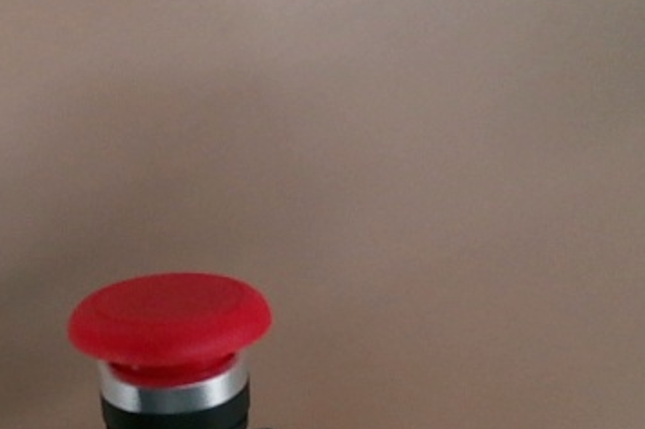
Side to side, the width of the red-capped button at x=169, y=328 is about 0.04 m.
